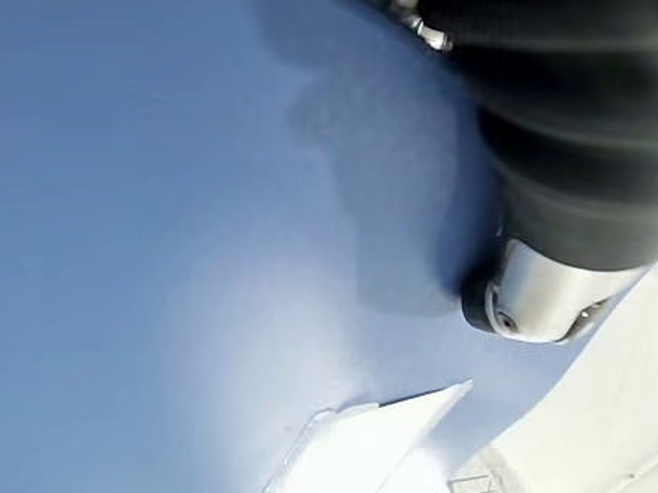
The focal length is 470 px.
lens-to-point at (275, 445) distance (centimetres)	12.2
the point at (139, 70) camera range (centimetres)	5.8
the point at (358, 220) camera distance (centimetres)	8.7
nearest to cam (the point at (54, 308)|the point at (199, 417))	point at (54, 308)
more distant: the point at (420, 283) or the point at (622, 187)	point at (420, 283)
